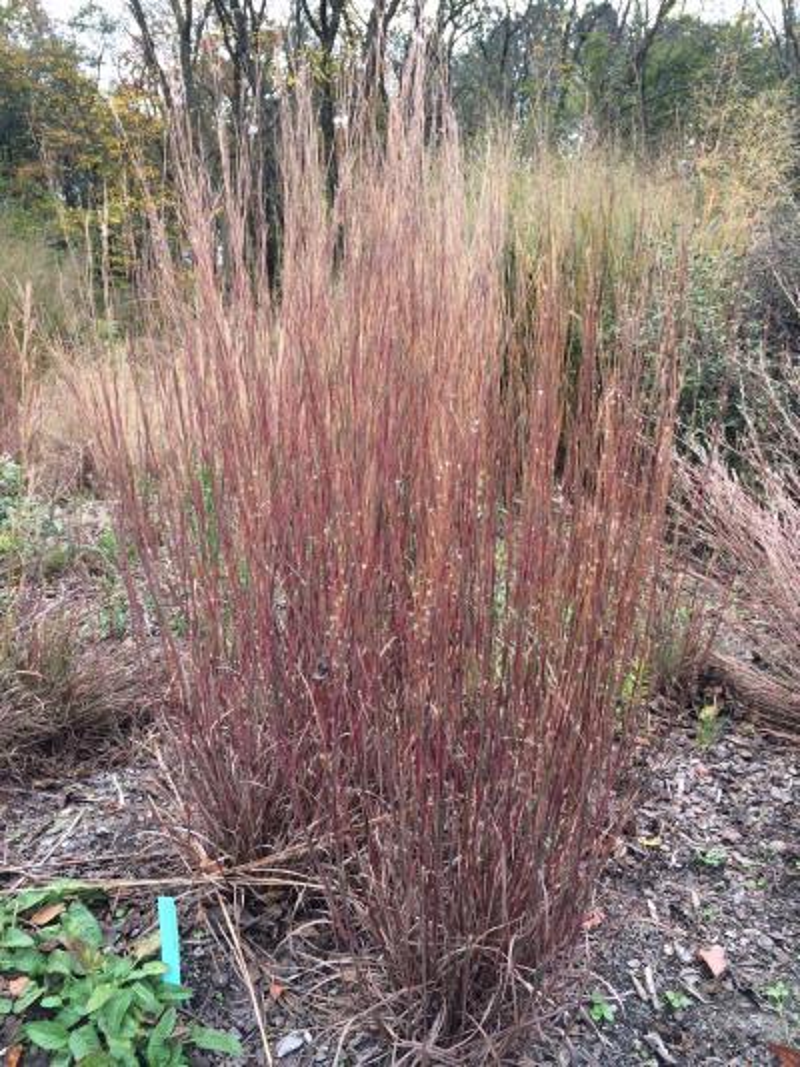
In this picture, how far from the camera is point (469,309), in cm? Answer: 147 centimetres
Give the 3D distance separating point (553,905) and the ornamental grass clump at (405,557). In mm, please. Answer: 459 millimetres
